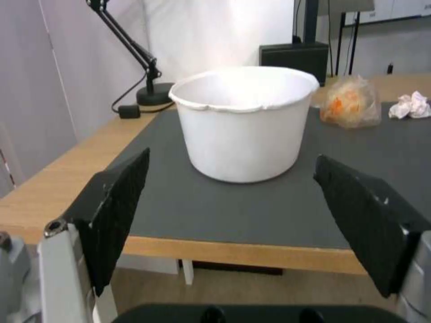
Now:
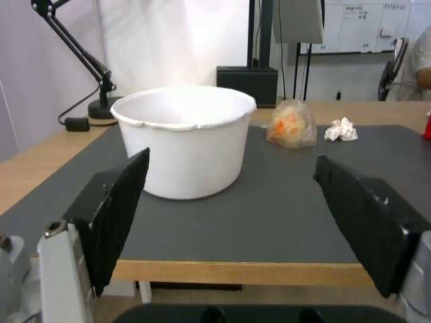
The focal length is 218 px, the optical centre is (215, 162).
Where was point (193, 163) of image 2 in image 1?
[255, 146]
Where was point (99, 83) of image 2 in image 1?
[146, 70]
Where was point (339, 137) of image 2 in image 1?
[409, 114]
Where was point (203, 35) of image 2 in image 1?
[245, 13]
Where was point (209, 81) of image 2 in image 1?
[253, 62]
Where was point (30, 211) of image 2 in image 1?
hidden
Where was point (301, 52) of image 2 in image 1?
[347, 23]
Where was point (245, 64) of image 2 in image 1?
[290, 41]
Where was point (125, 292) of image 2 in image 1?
[169, 269]
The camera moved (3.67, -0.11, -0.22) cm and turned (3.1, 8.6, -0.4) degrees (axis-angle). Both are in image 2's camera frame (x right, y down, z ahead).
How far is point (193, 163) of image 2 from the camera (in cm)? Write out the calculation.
Match in image 1: (255, 146)
Lens distortion: small
Corrected for the turn = (255, 146) rotated by (-3.1, -8.6, 0.4) degrees = (222, 158)
Parallax in x = 222 - 193 = 29 px
Pixels from centre = 222 - 215 = 7 px
Depth = (focal length * move right - pixels from centre * move ahead) / parallax = (218 * 3.67 - 7 * (-0.22)) / 29 = (800.06 - (-1.54)) / 29 = 801.6 / 29 = 27.6 cm
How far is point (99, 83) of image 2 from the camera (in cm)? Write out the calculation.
Match in image 1: (146, 70)
Lens distortion: small, but non-square pixels can throw off triangulation
Depth by eye ~ 65.9 cm
